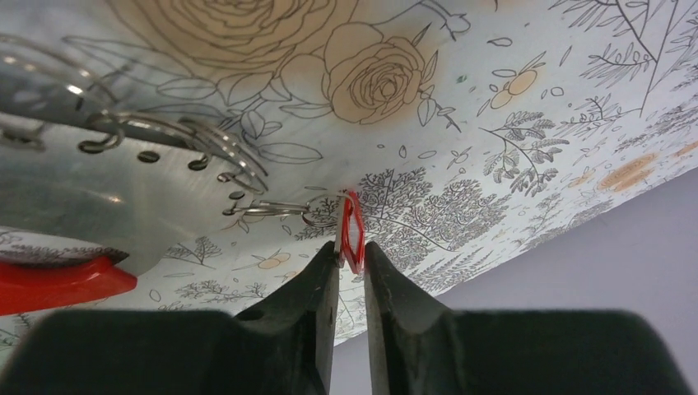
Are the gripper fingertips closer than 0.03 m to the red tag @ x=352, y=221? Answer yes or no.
Yes.
